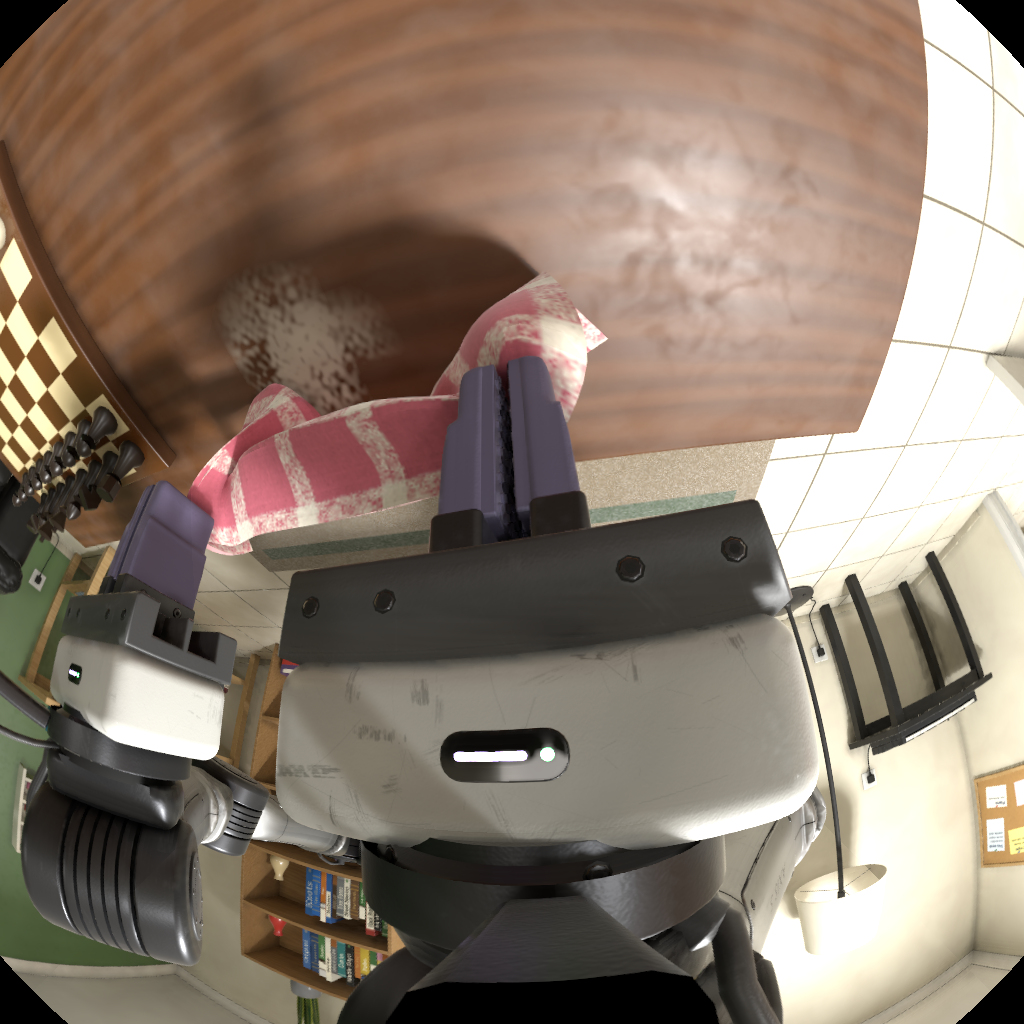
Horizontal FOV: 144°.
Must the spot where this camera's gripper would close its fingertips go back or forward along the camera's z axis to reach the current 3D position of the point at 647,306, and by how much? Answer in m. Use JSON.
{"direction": "forward", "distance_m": 0.070}

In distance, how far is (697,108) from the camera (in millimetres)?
108

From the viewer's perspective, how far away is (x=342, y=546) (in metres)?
1.120

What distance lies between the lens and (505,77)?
10.5cm

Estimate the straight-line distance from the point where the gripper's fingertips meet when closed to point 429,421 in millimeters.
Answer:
31

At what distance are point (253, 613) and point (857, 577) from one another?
2.765 meters

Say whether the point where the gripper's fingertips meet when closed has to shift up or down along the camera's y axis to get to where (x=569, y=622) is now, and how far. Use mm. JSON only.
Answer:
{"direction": "down", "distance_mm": 50}

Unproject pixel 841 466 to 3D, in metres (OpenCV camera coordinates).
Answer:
(0.909, -0.126, 0.867)

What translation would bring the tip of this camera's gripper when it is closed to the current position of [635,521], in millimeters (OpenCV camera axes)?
(20, 35, -60)

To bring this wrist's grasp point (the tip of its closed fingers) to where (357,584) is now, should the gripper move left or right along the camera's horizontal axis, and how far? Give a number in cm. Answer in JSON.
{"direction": "left", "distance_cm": 3.1}

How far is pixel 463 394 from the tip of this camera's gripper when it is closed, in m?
0.025

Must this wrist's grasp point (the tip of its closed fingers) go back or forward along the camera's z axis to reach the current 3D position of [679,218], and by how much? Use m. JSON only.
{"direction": "forward", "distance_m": 0.029}

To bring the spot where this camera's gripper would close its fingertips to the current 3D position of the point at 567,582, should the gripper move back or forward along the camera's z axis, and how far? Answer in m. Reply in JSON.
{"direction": "back", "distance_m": 0.063}

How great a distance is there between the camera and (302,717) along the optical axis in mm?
60

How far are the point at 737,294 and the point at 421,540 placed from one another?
1.005 m

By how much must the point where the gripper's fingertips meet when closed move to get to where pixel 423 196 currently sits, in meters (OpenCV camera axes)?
(-0.043, -0.117, 0.023)

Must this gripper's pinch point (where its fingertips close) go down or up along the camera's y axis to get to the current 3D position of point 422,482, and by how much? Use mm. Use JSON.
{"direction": "down", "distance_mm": 22}

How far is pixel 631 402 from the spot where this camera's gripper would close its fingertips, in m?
0.147

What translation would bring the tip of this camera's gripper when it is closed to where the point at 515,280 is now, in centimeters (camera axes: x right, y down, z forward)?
(0.1, -8.6, 6.1)
